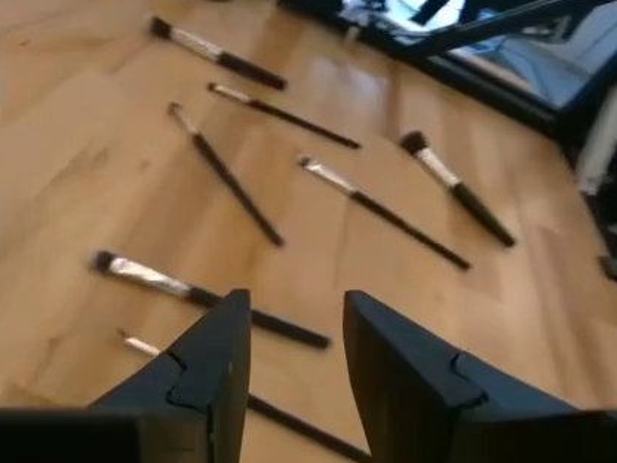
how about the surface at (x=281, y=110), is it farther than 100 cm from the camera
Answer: no
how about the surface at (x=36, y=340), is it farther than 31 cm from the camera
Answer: no
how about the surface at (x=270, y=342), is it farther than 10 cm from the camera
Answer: yes
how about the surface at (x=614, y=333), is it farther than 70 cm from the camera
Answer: no
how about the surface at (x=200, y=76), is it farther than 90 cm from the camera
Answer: no
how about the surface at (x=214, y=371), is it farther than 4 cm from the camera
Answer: yes
